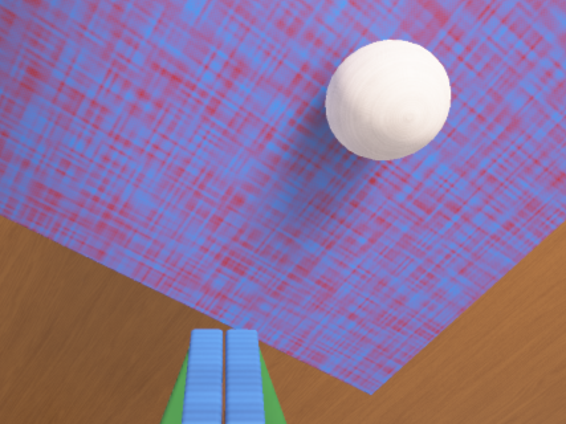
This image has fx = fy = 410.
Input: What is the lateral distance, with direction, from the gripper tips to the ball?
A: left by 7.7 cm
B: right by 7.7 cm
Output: B
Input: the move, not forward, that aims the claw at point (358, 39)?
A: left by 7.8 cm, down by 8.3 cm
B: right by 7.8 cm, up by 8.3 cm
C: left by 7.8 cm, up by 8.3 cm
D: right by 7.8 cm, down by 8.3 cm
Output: B
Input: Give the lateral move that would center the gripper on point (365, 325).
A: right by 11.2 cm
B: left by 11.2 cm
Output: A
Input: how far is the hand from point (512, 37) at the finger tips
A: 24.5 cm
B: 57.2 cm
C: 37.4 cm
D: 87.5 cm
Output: A
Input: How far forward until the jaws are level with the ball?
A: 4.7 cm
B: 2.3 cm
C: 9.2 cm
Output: C
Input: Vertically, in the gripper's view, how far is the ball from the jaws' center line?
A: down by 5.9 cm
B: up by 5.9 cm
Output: B
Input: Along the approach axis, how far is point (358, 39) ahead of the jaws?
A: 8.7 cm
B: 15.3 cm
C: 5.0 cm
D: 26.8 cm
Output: B
